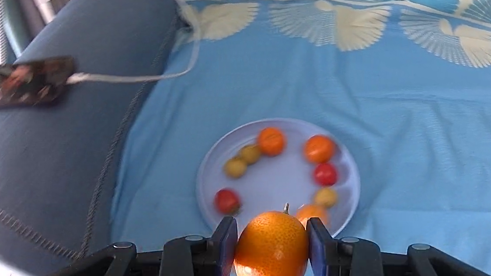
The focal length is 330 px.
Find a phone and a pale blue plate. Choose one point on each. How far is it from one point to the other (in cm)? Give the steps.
Phone: pixel (31, 83), depth ≈ 30.0 cm
Pale blue plate: pixel (273, 182), depth ≈ 41.0 cm
Offset in the image plane ≈ 30.9 cm
Depth offset = 41.0 − 30.0 = 11.0 cm
Straight-line distance = √(offset in the image plane² + depth offset²) = √(30.9² + 11.0²) = 32.8 cm
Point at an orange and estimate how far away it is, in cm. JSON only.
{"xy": [271, 255], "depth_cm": 12.5}
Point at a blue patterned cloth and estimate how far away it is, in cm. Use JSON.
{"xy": [485, 129], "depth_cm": 45.9}
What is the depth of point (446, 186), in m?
0.399
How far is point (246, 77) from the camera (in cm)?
53.3
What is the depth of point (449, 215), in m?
0.372
